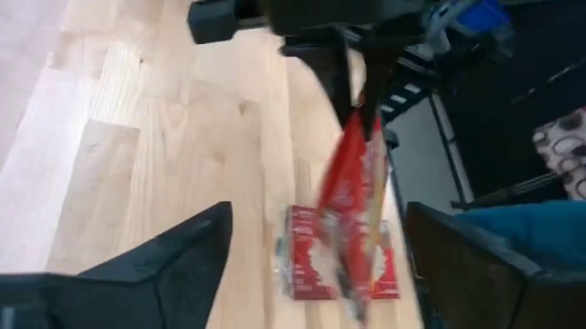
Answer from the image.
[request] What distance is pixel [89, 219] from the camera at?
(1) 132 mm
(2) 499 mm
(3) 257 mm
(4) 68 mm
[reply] (3) 257 mm
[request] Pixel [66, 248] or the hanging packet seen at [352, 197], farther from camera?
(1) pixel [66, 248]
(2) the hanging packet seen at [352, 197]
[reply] (1) pixel [66, 248]
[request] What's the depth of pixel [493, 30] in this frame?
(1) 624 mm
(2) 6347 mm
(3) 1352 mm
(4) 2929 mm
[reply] (1) 624 mm
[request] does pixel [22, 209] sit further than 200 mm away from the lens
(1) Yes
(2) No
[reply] (1) Yes
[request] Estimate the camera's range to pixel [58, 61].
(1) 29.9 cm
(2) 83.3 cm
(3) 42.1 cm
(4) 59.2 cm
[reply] (1) 29.9 cm
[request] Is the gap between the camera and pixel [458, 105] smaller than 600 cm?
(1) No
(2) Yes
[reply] (2) Yes
